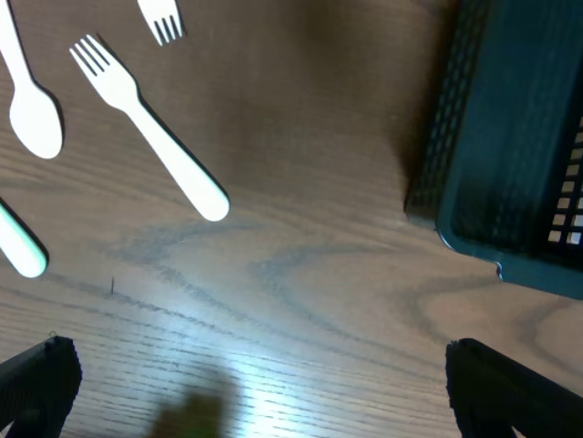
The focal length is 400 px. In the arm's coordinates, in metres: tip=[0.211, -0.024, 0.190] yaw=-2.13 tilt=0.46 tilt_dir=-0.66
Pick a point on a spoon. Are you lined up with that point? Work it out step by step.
Spoon: pixel (37, 125)
Going straight down, the gripper lands at: (242, 264)
Error right in the picture ≈ -0.152 m
Error up in the picture ≈ 0.100 m
Picture right, in the arm's axes = (cos(yaw), sin(yaw)) = (cos(-2.13), sin(-2.13)) = (-0.531, -0.848)
Picture up, in the arm's axes = (-sin(yaw), cos(yaw)) = (0.848, -0.531)
Move = error right × picture right + error up × picture up = -0.152 × (-0.531, -0.848) + 0.100 × (0.848, -0.531) = (0.166, 0.076) m
Goal = tip + move = (0.211, -0.024) + (0.166, 0.076) = (0.377, 0.052) m
Distance to move = √(0.166² + 0.076²) = 0.183 m
Lined up (within 0.02 m)? 0.183 ≥ 0.02, so no
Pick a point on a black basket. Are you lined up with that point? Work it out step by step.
Black basket: pixel (527, 187)
Going straight down, the gripper lands at: (242, 264)
Error right in the picture ≈ 0.216 m
Error up in the picture ≈ 0.061 m
Picture right, in the arm's axes = (cos(yaw), sin(yaw)) = (cos(-2.13), sin(-2.13)) = (-0.531, -0.848)
Picture up, in the arm's axes = (-sin(yaw), cos(yaw)) = (0.848, -0.531)
Move = error right × picture right + error up × picture up = 0.216 × (-0.531, -0.848) + 0.061 × (0.848, -0.531) = (-0.063, -0.216) m
Goal = tip + move = (0.211, -0.024) + (-0.063, -0.216) = (0.148, -0.240) m
Distance to move = √((-0.063)² + (-0.216)²) = 0.225 m
Lined up (within 0.02 m)? 0.225 ≥ 0.02, so no
